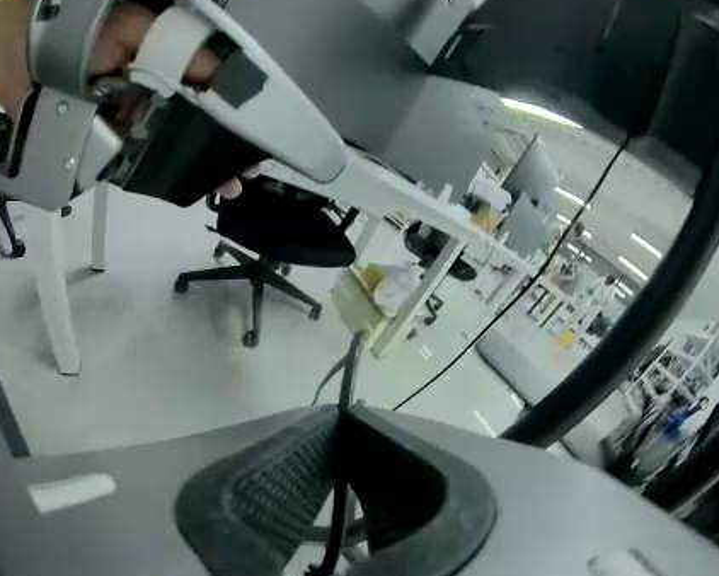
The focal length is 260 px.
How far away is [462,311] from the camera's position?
2567mm

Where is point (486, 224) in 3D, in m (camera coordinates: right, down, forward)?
(0.496, -0.247, 0.935)

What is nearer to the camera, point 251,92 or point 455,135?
point 251,92

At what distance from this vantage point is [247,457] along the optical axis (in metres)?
0.057

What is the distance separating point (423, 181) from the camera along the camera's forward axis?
2.122 feet

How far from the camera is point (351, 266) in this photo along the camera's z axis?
1377 millimetres

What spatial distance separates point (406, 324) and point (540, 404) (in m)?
0.907

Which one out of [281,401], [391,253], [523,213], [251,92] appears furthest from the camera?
[391,253]

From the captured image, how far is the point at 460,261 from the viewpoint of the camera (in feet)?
5.761

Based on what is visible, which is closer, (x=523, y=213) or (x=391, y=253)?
(x=523, y=213)

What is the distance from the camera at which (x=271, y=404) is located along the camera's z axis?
75.7 cm

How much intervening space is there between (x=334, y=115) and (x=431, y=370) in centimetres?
133.7

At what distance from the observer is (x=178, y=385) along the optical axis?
0.626m

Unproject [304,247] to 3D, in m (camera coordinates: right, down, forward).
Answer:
(-0.174, -0.127, 0.791)

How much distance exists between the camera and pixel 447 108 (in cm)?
52.6

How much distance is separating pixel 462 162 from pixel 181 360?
41.05 inches

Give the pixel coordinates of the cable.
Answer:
(346, 370)

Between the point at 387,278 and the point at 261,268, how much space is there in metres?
0.558
